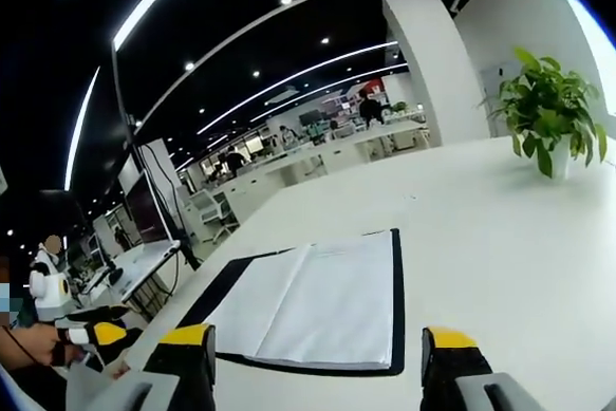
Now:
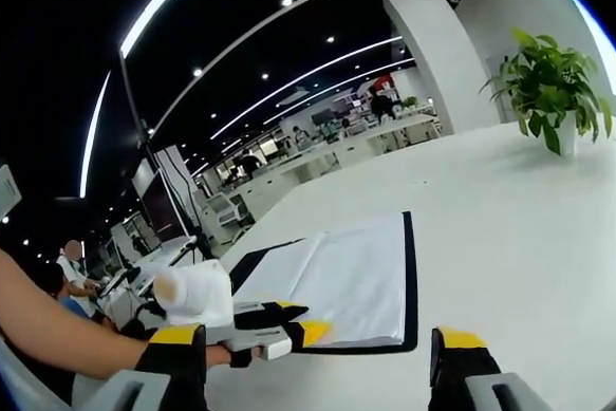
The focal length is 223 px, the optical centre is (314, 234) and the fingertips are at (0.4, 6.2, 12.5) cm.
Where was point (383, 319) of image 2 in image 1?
[370, 342]
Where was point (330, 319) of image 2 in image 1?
[318, 339]
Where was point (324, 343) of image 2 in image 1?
[313, 364]
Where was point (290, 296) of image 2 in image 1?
[276, 312]
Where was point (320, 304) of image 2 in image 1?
[308, 322]
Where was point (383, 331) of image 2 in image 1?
[371, 355]
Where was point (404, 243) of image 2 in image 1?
[392, 262]
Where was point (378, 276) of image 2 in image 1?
[366, 296]
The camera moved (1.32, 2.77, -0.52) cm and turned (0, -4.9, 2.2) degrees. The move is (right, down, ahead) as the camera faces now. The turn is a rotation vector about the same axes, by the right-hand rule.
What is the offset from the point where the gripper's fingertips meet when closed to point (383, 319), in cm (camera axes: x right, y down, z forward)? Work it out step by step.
Match in image 1: (370, 342)
Lens distortion: too large to triangulate
Depth by eye ≈ 23.1 cm
Right of the camera ≈ 7.7 cm
Down from the camera ≈ 9.6 cm
From the fingertips = (right, down, depth) - fingertips = (7.7, 9.6, 23.1) - (0.4, 6.2, 12.5) = (7.3, 3.4, 10.6) cm
Between the fingers? no
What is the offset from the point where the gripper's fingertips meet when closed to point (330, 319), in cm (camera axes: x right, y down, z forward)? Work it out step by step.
Match in image 1: (318, 339)
Lens distortion: too large to triangulate
Depth by eye ≈ 27.2 cm
Right of the camera ≈ 2.0 cm
Down from the camera ≈ 11.0 cm
From the fingertips = (right, down, depth) - fingertips = (2.0, 11.0, 27.2) - (0.4, 6.2, 12.5) = (1.6, 4.8, 14.7) cm
Between the fingers? no
